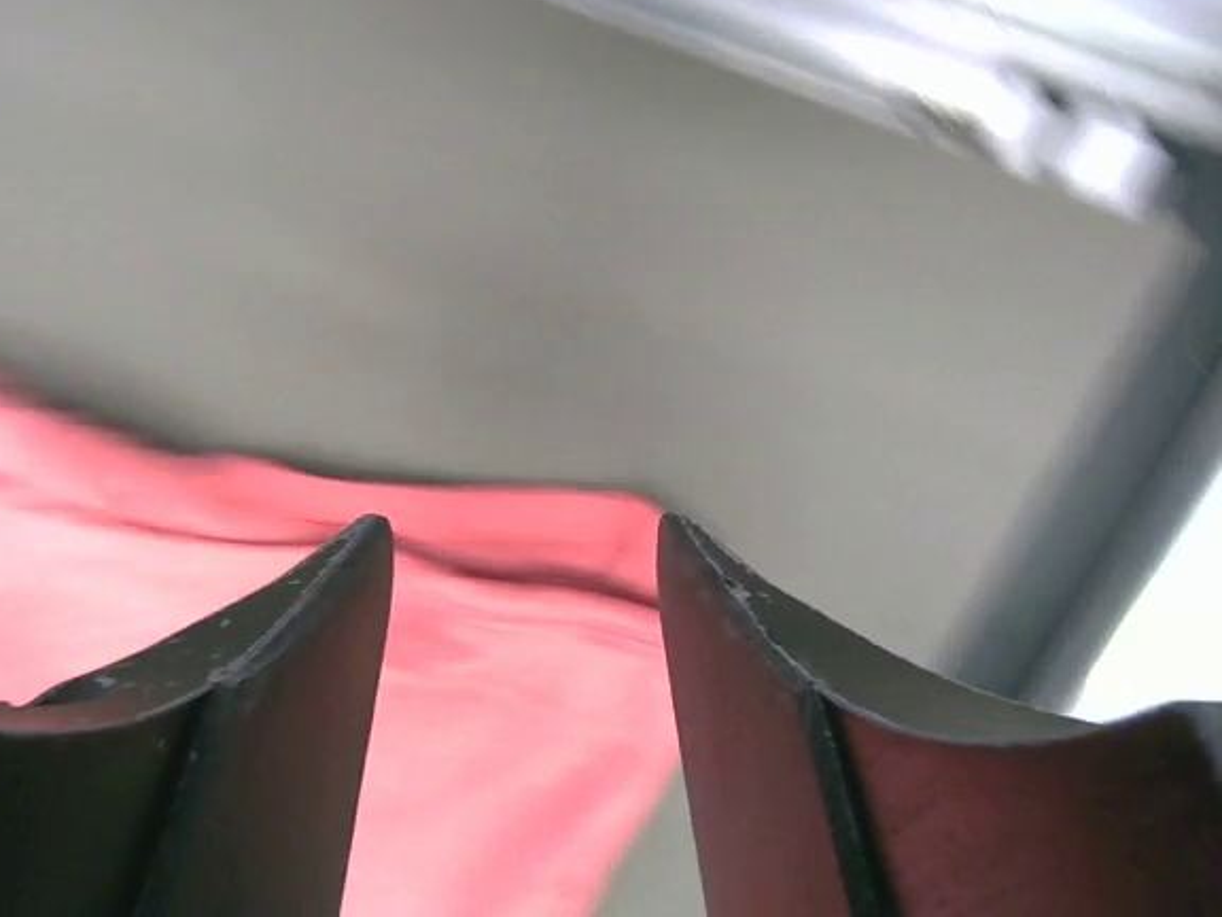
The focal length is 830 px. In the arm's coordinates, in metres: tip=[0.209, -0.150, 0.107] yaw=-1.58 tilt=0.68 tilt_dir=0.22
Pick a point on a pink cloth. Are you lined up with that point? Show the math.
Pink cloth: pixel (41, 546)
Spot straight below the gripper: (588, 412)
Error right in the picture ≈ -0.187 m
Error up in the picture ≈ -0.055 m
Picture right, in the arm's axes = (cos(yaw), sin(yaw)) = (cos(-1.58), sin(-1.58)) = (-0.009, -1.000)
Picture up, in the arm's axes = (-sin(yaw), cos(yaw)) = (1.000, -0.009)
Move = error right × picture right + error up × picture up = -0.187 × (-0.009, -1.000) + (-0.055) × (1.000, -0.009) = (-0.053, 0.187) m
Goal = tip + move = (0.209, -0.150) + (-0.053, 0.187) = (0.156, 0.037) m
Length of the move = √((-0.053)² + 0.187²) = 0.194 m
Lined up (within 0.02 m)? 0.194 ≥ 0.02, so no
